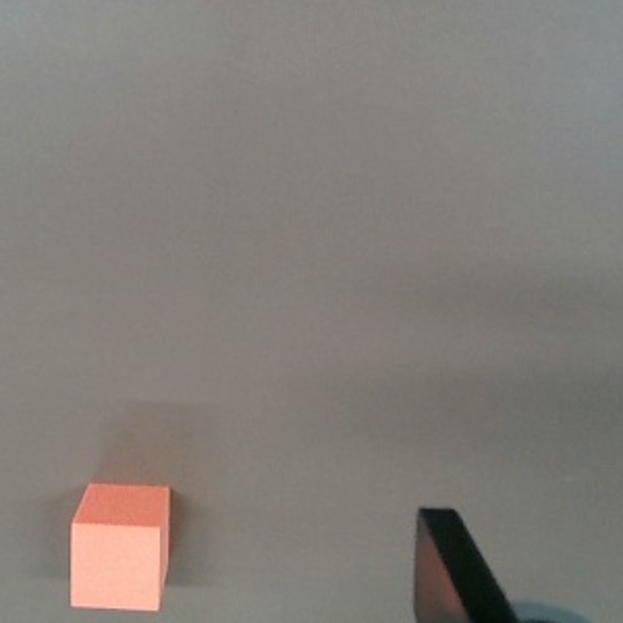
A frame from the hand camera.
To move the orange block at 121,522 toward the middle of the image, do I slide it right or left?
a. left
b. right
b
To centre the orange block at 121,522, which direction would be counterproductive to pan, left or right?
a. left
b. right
b
